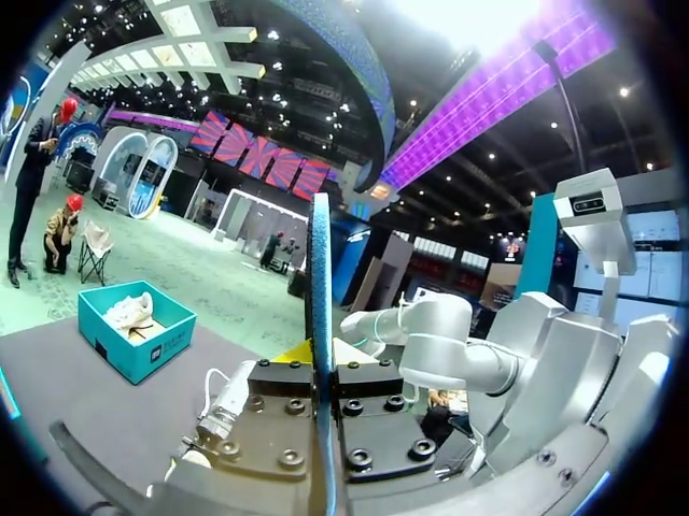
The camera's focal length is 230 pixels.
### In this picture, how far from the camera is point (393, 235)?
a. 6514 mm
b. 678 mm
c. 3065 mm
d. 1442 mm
a. 6514 mm

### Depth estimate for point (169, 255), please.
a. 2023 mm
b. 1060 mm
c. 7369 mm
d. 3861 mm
d. 3861 mm

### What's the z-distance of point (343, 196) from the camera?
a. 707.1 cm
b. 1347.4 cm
a. 707.1 cm

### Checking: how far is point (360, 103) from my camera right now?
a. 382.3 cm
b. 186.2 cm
a. 382.3 cm

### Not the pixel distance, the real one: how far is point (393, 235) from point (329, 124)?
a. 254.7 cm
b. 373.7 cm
b. 373.7 cm

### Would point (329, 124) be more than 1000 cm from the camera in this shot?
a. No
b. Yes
a. No

